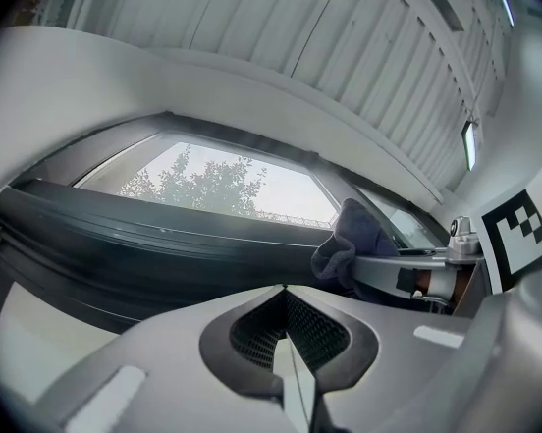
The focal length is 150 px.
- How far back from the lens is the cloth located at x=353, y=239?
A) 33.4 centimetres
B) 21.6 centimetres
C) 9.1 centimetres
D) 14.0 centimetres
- D
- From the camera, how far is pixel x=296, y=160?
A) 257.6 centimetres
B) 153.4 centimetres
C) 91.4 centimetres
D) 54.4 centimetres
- C
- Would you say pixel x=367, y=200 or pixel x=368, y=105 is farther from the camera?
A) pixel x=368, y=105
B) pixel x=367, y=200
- A
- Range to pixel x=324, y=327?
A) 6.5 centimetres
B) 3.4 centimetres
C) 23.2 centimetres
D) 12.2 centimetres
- A
